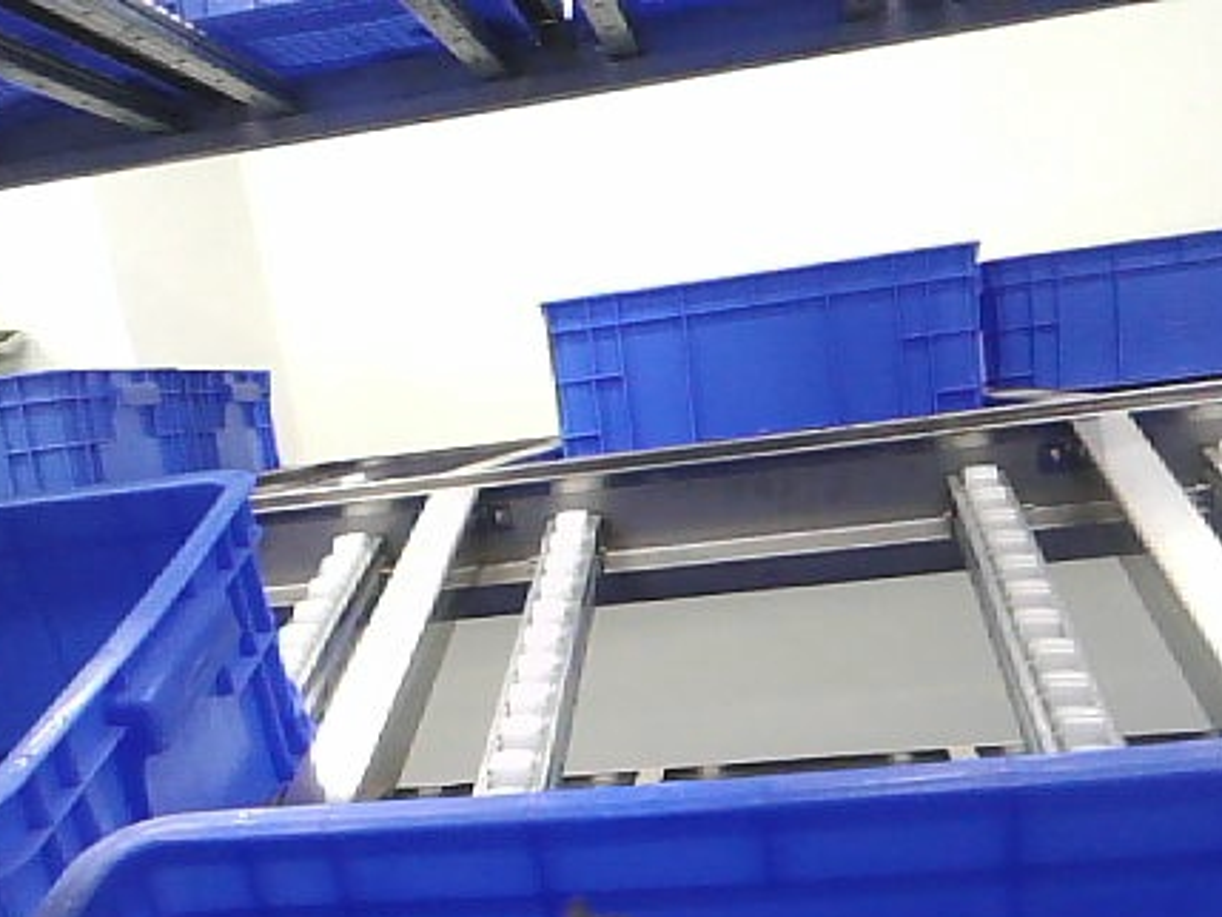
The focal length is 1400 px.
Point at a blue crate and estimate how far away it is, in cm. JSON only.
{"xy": [870, 340], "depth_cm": 141.3}
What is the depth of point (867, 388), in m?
1.425
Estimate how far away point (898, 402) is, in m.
1.424
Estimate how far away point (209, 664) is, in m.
0.663
